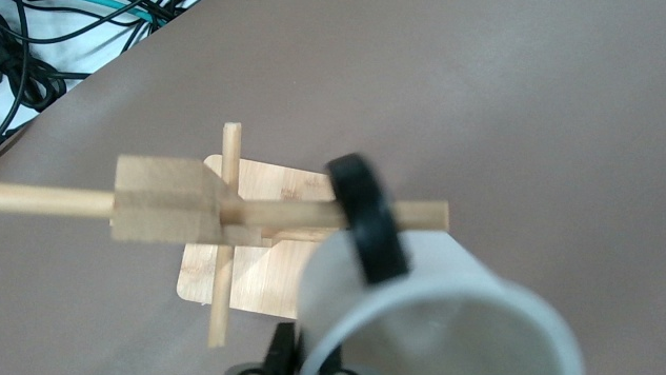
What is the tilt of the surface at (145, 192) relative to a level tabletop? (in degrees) 8°.
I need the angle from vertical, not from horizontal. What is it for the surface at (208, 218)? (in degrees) 2°.
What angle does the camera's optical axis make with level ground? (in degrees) 80°.
